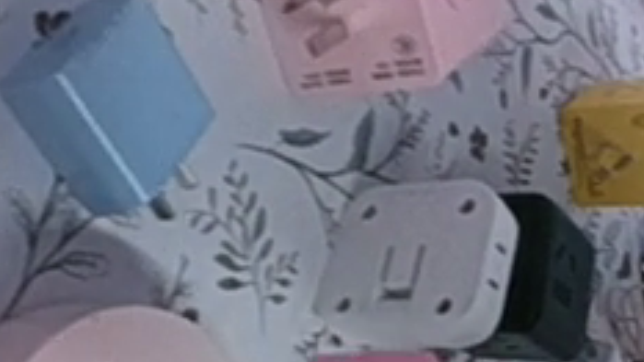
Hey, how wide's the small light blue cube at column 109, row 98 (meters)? Best guess: 0.042 meters.
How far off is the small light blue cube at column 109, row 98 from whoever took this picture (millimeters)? It's 213 millimeters away.
